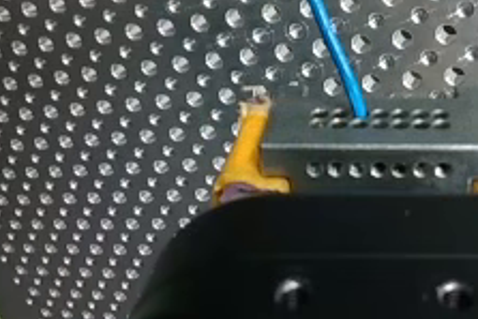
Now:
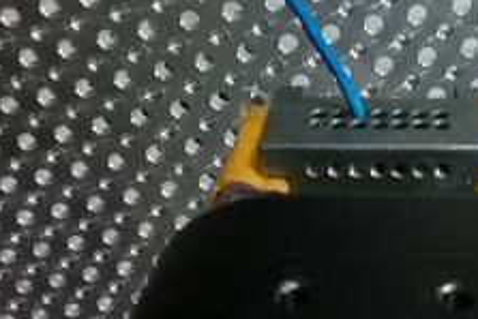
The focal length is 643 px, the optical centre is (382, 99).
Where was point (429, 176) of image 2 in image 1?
moved
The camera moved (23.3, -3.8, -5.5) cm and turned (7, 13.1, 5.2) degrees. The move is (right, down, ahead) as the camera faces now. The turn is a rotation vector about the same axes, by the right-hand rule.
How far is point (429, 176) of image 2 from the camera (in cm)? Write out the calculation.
Same point in image 1: it moved, so can't triangulate
Estimated depth ≈ 11.4 cm
